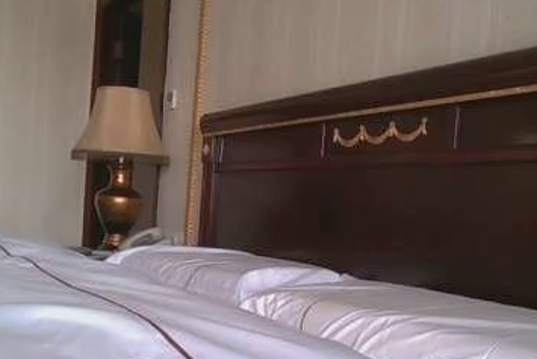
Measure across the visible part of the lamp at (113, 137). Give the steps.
True size ≈ 58.6 cm
Edges: (99, 87), (136, 216)
Size in the image = √((136 − 99)² + (216 − 87)²) = 134 px
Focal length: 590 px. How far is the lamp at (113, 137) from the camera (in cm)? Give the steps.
Distance from the camera = focal length × true size / size in the image = 590 × 58.6 / 134 = 258.0 cm
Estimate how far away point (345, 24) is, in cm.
172.0
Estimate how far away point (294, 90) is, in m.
1.93
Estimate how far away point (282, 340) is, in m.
0.62
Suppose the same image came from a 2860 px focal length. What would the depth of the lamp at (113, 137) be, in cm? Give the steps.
Distance from the camera = focal length × true size / size in the image = 2860 × 58.6 / 134 = 1250.7 cm
